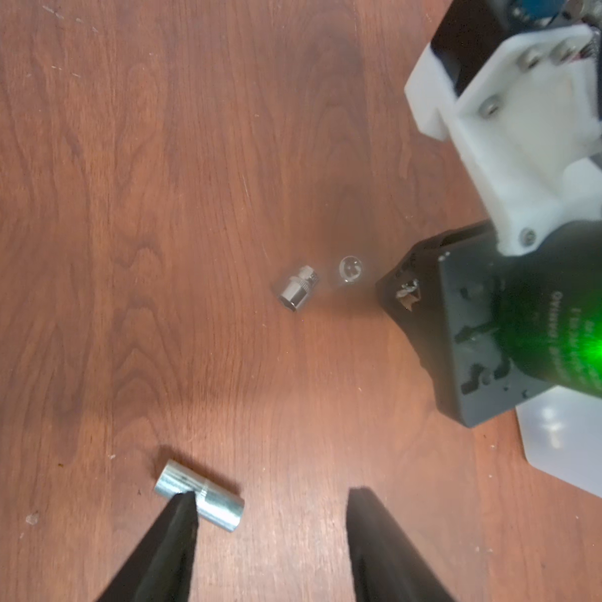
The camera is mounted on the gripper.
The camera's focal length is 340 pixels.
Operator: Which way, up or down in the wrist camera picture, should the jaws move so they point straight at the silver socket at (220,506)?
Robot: To point right at the silver socket at (220,506), the image-frame shift for the gripper is down.
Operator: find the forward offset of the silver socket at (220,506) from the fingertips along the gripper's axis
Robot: Along the gripper's pointing direction, the silver socket at (220,506) lies ahead of the fingertips by 2 inches.
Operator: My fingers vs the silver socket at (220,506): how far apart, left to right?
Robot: The TCP must translate sideways to align with the silver socket at (220,506), by 1 inch to the left.
